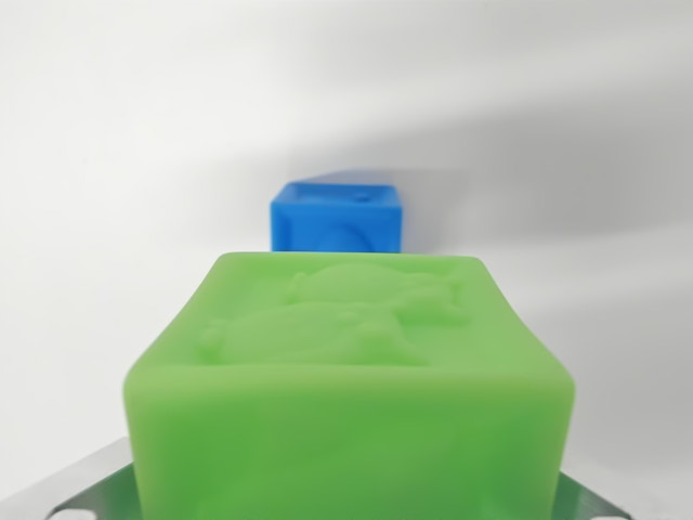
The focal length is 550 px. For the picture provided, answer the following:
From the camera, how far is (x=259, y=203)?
271 millimetres

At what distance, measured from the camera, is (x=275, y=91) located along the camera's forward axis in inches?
10.07

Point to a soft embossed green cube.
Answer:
(349, 379)

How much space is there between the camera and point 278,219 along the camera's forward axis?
22.2 cm

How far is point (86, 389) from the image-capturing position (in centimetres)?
30.5

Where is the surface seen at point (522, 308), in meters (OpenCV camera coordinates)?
(0.087, 0.024, 0.284)

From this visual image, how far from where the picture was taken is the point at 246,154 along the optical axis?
0.27 m

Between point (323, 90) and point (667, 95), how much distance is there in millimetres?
158

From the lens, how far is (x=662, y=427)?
0.30m

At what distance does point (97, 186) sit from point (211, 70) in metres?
0.08

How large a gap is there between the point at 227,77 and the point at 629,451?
290mm

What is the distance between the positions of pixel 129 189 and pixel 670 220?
265mm

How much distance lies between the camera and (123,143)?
0.27m

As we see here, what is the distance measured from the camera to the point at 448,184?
267 millimetres

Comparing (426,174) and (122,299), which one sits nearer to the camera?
(426,174)

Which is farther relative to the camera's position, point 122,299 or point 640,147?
point 122,299

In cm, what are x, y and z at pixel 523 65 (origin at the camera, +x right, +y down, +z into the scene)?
(7.7, -8.9, 25.1)
